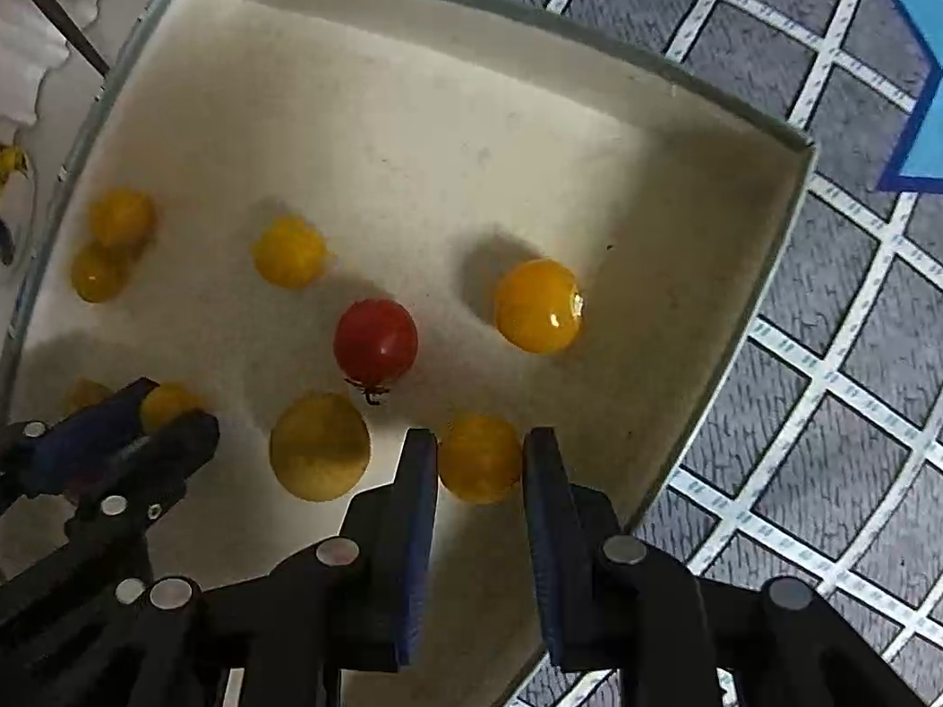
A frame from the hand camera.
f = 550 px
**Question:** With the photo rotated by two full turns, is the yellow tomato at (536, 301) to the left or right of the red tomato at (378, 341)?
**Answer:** right

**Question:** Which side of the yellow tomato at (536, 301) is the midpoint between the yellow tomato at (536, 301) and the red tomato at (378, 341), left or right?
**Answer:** left

